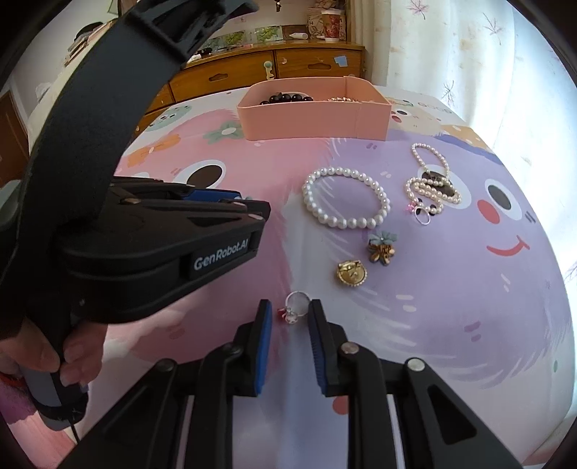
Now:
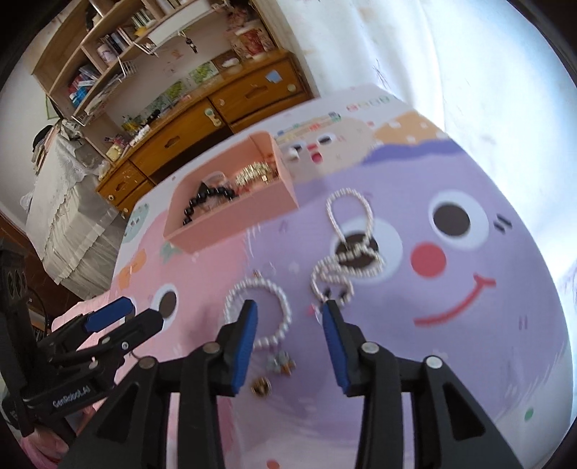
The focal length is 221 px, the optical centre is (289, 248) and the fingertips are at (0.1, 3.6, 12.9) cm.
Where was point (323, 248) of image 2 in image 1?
[412, 172]
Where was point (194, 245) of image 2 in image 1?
[266, 132]
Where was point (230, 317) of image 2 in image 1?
[312, 193]
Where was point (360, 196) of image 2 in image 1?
[437, 153]
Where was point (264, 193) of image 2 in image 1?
[370, 106]
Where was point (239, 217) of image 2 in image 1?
[329, 121]
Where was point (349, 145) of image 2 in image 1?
[423, 123]
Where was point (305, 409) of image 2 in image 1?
[403, 308]
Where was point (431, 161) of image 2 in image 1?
[483, 160]
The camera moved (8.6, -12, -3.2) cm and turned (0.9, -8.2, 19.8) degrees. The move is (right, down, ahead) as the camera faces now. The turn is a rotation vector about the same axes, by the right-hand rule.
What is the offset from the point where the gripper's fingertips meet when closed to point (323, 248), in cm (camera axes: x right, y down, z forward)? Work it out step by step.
In image 1: (412, 172)
Lens distortion: too large to triangulate
Depth ≈ 21.0 cm
Right of the camera = (x − centre x) × depth / focal length = (323 − 289) × 21.0 / 221 = 3.2 cm
Down from the camera = (y − centre y) × depth / focal length = (248 − 248) × 21.0 / 221 = 0.0 cm
From the fingertips = (right, down, depth) − fingertips = (3.2, 0.0, 21.0) − (0.1, 3.6, 12.9) = (3.1, -3.6, 8.1) cm
Would the fingertips close on that exact spot? no
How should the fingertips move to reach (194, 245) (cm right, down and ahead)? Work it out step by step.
In image 1: (266, 132)
Lens distortion: too large to triangulate
Depth ≈ 27.1 cm
Right of the camera ≈ -12.4 cm
Down from the camera ≈ -0.4 cm
From the fingertips = (right, down, depth) − fingertips = (-12.4, -0.4, 27.1) − (0.1, 3.6, 12.9) = (-12.5, -4.0, 14.2) cm
Would the fingertips close on that exact spot? no
